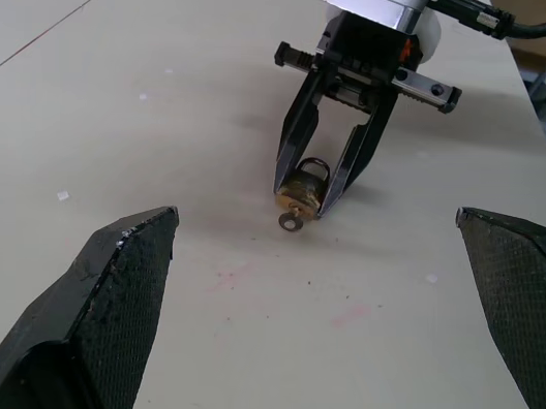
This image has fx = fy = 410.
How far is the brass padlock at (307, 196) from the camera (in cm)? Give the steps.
Physical size ≈ 2.2 cm
Edge pixels: (282, 186), (322, 202)
Apparent size = √((322 − 282)² + (202 − 186)²) = 43 px
Distance = focal length × physical size / apparent size = 410 × 2.2 / 43 = 21.0 cm
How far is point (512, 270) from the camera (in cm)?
7.9
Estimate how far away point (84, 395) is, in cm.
6.0
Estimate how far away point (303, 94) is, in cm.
20.6
